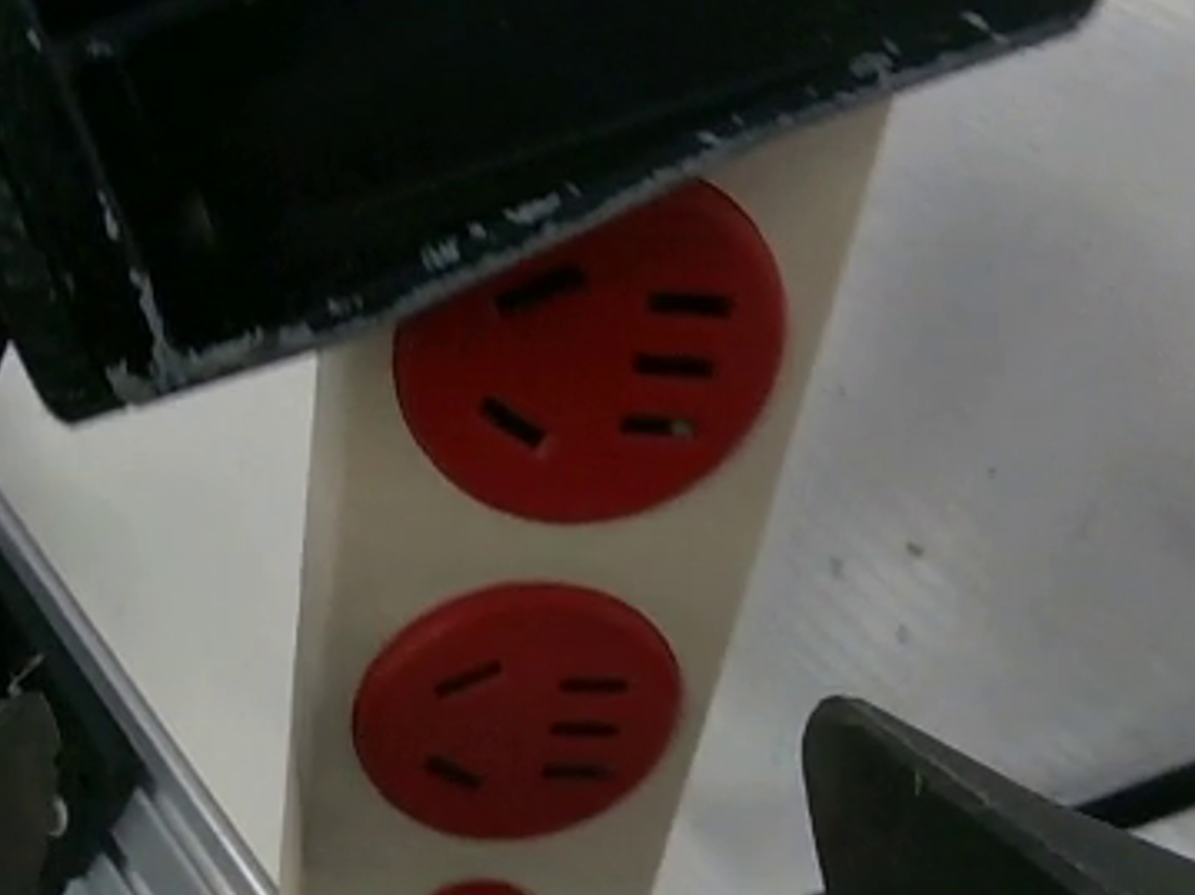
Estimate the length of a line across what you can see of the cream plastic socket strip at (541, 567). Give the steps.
Real span ~ 4.8 cm
Edges: (311, 498), (731, 624)
Span in pixels = sqrt((731 - 311)**2 + (624 - 498)**2) = 438 px
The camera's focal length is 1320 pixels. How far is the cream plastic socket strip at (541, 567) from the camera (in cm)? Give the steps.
Depth = focal length * real span / span in pixels = 1320 * 4.8 / 438 = 14.5 cm
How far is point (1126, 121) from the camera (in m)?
0.22
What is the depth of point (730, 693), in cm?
27.2
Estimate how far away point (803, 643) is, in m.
0.26
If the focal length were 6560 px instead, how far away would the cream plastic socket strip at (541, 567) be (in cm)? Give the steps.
Depth = focal length * real span / span in pixels = 6560 * 4.8 / 438 = 71.9 cm
